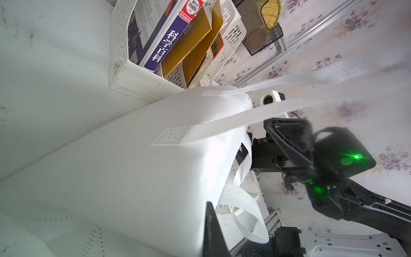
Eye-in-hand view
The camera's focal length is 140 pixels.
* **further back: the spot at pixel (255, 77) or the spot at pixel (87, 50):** the spot at pixel (255, 77)
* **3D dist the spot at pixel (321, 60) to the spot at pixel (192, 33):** 31.4 inches
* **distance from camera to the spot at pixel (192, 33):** 11.8 inches
